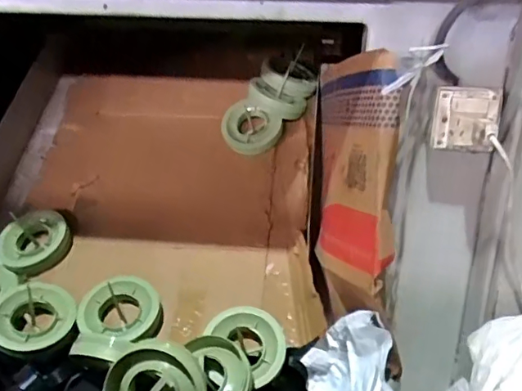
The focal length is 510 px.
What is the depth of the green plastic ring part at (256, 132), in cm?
112.6
